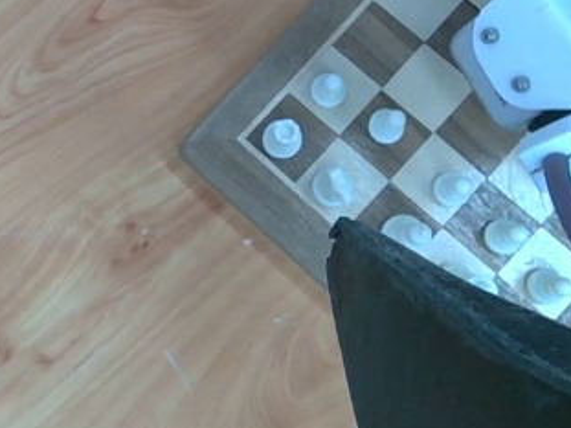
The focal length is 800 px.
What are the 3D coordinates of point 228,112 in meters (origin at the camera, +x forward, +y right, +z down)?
(0.377, -0.027, -0.048)

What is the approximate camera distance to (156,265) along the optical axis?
1.292 feet

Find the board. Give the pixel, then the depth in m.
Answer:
(235, 173), 0.376 m

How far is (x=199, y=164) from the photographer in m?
0.374

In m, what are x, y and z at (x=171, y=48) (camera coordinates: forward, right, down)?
(0.401, -0.058, -0.084)

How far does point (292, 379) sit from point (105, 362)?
0.296 feet

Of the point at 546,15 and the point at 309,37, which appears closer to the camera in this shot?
the point at 546,15

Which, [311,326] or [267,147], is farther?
[311,326]

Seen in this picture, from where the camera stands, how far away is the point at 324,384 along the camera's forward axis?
39.9cm

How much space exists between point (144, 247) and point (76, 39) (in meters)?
0.113

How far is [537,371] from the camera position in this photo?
0.294 ft

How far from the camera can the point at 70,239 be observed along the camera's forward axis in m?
0.390

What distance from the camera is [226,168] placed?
375 millimetres

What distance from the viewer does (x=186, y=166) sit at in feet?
1.306

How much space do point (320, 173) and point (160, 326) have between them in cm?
10.7

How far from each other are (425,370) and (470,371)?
0.042 feet

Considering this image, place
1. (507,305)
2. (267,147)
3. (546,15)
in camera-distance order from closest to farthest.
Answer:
(507,305) < (546,15) < (267,147)

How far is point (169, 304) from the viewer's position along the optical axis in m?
0.393
